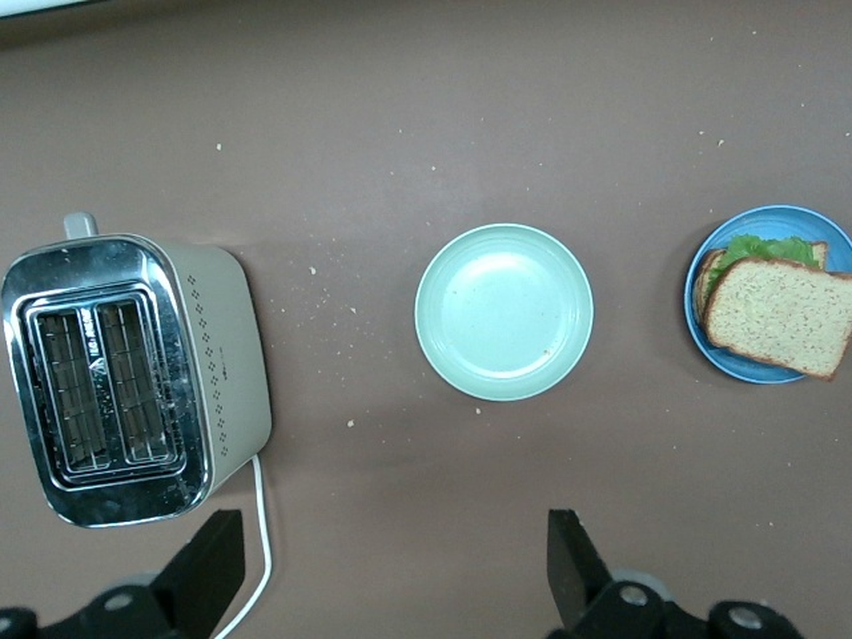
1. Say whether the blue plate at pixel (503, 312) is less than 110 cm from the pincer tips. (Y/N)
Y
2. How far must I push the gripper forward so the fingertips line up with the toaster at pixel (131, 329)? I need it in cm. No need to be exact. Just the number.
29
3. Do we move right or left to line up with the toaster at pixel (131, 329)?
left
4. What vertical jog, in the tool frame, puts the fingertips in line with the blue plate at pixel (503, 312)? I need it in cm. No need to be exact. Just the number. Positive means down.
-4
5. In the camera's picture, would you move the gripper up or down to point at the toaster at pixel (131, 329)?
up
